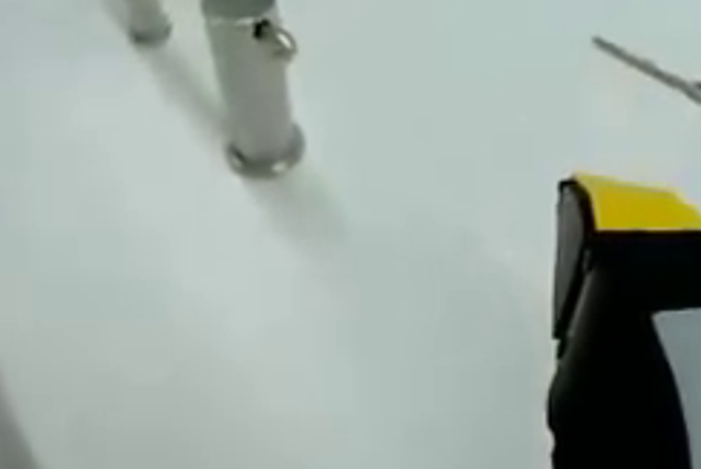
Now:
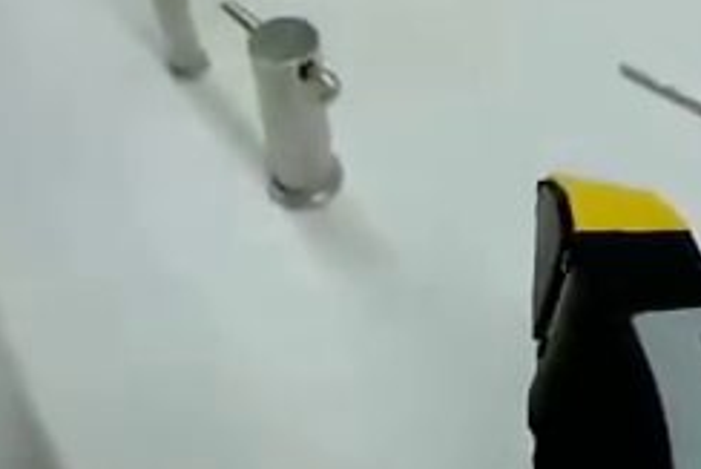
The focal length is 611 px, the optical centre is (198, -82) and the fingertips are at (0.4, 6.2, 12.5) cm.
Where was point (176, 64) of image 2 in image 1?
[138, 31]
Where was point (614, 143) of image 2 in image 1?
[587, 118]
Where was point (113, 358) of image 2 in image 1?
[67, 331]
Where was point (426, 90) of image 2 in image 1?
[393, 59]
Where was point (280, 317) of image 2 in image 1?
[238, 290]
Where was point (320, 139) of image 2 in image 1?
[280, 106]
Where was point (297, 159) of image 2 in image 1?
[256, 127]
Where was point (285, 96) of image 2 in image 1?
[242, 59]
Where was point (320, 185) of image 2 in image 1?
[280, 154]
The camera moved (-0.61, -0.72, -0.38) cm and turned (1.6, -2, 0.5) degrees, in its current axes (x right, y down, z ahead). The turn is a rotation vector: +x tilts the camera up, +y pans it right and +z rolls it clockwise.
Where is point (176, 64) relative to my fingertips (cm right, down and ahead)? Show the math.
In image 1: (138, 31)
Lens distortion: small
With the camera's turn undone = (138, 31) rotated by (-1.6, 2, -0.5) degrees = (160, 49)
Disparity in x = 160 - 176 = -16 px
Pixels from centre = 160 - 198 = -38 px
Depth = (focal length * move right - pixels from centre * move ahead) / disparity = (611 * (-0.61) - (-38) * (-0.38)) / (-16) = (-372.71 - 14.44) / (-16) = -387.15 / (-16) = 24.2 cm
Right of the camera = (x - centre x) * depth / focal length = (176 - 198) * 24.2 / 611 = -0.9 cm
Down from the camera = (y - centre y) * depth / focal length = (64 - (-82)) * 24.2 / 611 = 5.8 cm
Offset = (right, down, depth) - fingertips = (-0.9, 5.8, 24.2) - (0.4, 6.2, 12.5) = (-1.3, -0.4, 11.7) cm
Would the fingertips close on that exact spot? no
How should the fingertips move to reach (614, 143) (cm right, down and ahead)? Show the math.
In image 1: (587, 118)
Lens distortion: too large to triangulate
Depth by eye ~ 16.2 cm
Right of the camera ~ 14.1 cm
Down from the camera ~ 7.6 cm
Offset = (right, down, depth) - fingertips = (14.1, 7.6, 16.2) - (0.4, 6.2, 12.5) = (13.7, 1.4, 3.7) cm
Would the fingertips close on that exact spot? no
